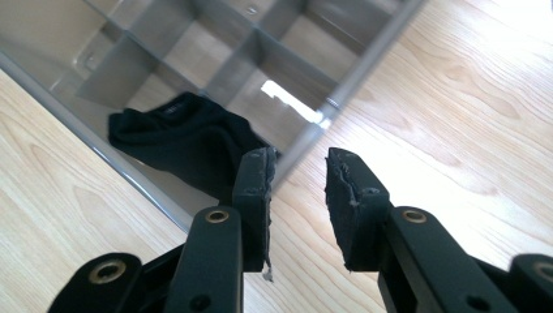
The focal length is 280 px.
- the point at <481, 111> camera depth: 219 mm
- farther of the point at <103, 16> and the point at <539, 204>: the point at <103, 16>
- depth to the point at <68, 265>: 238 mm
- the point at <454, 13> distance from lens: 229 mm
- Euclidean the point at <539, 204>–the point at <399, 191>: 100 mm
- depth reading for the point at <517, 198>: 210 mm
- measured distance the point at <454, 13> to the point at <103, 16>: 304 mm
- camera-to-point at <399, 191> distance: 219 mm
